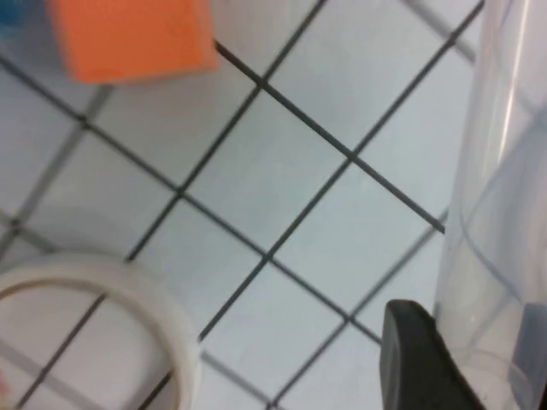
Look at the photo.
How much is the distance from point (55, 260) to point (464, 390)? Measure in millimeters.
Roughly 154 millimetres.

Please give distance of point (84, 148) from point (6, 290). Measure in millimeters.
Roughly 58 millimetres.

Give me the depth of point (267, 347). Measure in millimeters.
Roughly 204 millimetres.

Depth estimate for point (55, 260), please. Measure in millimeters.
Roughly 188 millimetres.

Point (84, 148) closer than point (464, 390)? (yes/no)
No.

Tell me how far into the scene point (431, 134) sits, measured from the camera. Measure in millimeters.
Roughly 179 millimetres.

